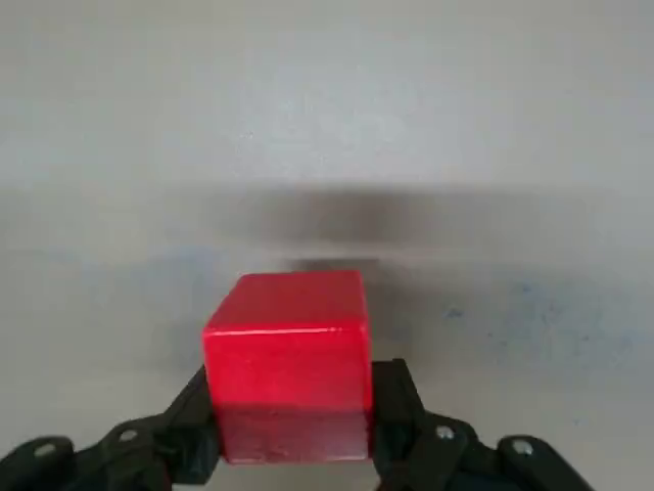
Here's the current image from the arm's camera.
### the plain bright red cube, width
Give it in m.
0.046 metres

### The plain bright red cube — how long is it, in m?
0.066 metres

